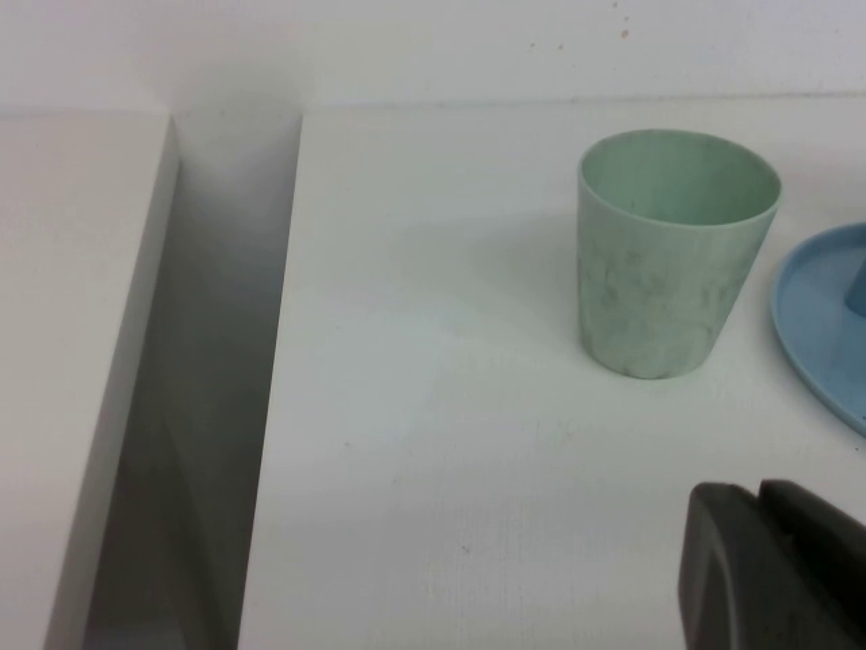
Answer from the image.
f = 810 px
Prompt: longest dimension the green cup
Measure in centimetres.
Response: 11.0 centimetres

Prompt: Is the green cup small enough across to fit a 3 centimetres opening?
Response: No

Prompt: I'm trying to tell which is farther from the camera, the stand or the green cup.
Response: The stand

